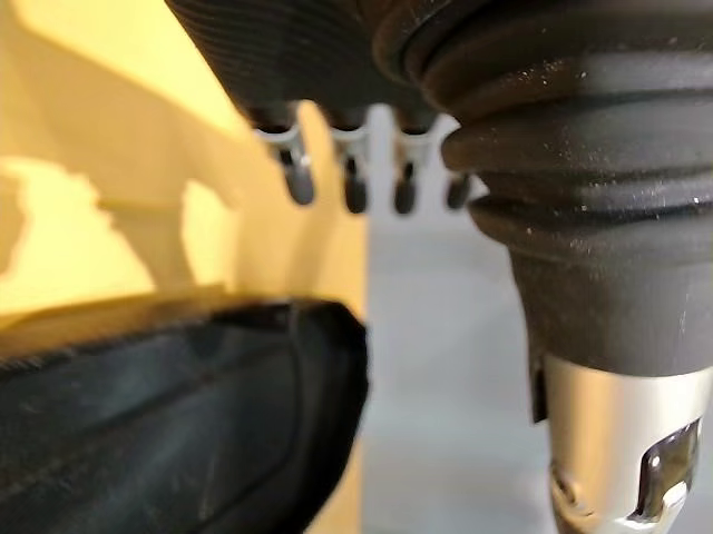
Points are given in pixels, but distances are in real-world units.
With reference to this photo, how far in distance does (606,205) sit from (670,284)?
0.054ft

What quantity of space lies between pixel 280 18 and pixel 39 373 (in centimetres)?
11.0

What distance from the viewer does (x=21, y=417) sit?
9.1 cm

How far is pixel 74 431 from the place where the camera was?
4.08 inches

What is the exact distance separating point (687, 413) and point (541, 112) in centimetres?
5.5

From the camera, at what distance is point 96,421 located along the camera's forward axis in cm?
10.9

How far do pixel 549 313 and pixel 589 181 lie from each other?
2.5 cm

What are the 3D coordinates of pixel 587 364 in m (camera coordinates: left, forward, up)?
(-0.039, 0.059, -0.015)

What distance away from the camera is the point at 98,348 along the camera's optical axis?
10.7 cm

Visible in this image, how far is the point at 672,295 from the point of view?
0.05 meters

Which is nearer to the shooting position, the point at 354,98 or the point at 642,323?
the point at 642,323

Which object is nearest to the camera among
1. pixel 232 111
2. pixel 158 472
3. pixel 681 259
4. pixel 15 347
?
pixel 681 259

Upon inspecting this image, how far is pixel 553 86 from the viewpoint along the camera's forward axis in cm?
4.3

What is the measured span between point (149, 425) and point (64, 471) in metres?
0.03

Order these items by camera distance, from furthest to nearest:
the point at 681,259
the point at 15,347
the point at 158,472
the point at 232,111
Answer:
the point at 232,111, the point at 158,472, the point at 15,347, the point at 681,259

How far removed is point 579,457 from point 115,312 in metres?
0.15

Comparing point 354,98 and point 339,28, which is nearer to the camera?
point 339,28

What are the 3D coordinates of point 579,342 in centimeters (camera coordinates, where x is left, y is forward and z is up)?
(-3.7, 5.9, -1.1)

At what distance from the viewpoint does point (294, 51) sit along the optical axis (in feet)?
0.24

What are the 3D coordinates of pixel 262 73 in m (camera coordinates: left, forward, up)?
(0.024, 0.078, 0.047)

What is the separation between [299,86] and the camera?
0.278 ft

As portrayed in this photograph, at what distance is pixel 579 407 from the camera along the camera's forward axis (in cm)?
6.1

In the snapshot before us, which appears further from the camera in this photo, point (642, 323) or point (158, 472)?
point (158, 472)
